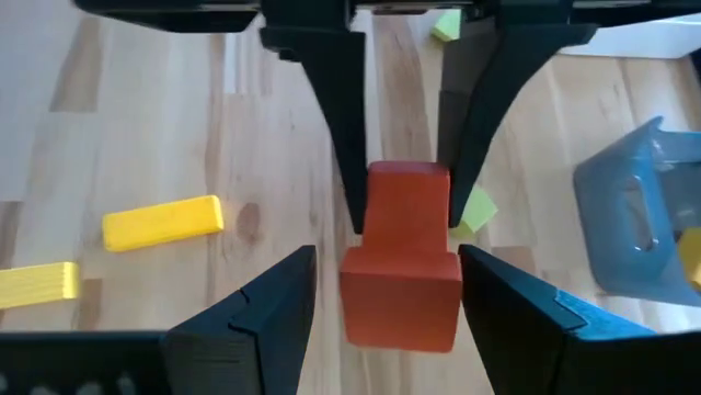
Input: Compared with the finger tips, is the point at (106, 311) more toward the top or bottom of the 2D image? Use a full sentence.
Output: The point at (106, 311) is closer to the bottom edge than the finger tips.
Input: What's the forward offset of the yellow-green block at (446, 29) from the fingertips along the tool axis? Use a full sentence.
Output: Ignoring sideways offset, the yellow-green block at (446, 29) is ahead of the fingertips along the approach axis by 10.6 inches.
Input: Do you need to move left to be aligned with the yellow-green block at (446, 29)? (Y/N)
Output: N
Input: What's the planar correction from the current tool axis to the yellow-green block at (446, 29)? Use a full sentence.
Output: It's 2.8 inches to the right and 3.5 inches up in the gripper's frame.
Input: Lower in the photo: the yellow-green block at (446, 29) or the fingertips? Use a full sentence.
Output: The fingertips are lower in the photo.
